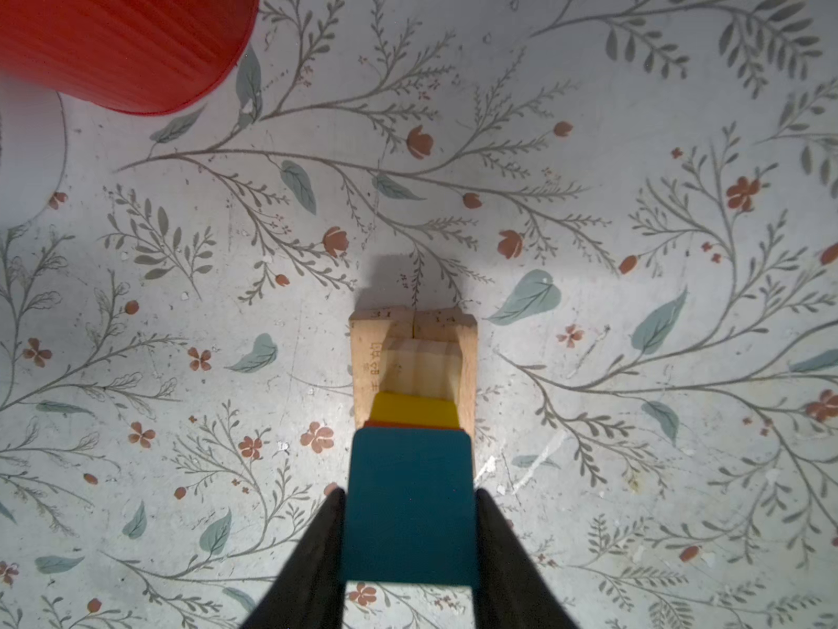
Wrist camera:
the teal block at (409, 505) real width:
1.2 in.
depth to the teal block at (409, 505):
3.2 in.
